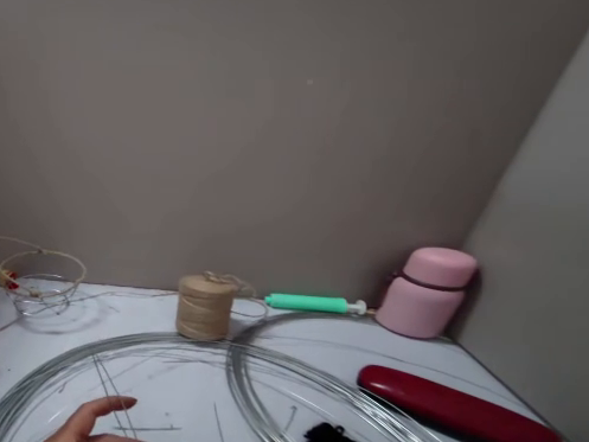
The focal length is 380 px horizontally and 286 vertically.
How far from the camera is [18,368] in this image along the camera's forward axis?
0.38m

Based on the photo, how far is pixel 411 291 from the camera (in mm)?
685

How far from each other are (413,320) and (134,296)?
412 millimetres

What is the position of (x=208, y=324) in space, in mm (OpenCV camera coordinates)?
(-105, 188, 528)

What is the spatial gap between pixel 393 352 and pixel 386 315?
0.08 metres

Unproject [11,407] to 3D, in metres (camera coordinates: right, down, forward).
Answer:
(-0.281, 0.278, 0.321)

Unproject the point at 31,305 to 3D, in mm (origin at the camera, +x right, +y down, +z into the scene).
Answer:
(-392, 186, 507)

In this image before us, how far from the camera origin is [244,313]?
0.64 metres

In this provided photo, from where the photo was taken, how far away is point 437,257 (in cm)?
66.4

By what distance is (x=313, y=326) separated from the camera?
0.67m

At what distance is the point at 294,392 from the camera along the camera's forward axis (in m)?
0.49

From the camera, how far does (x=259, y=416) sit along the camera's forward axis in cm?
43.6

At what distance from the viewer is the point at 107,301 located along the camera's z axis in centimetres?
58.3

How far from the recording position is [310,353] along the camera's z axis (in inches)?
23.05

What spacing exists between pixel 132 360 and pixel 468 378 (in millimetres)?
421

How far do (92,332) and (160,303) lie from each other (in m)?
0.15

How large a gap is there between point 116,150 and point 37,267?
44.8 cm
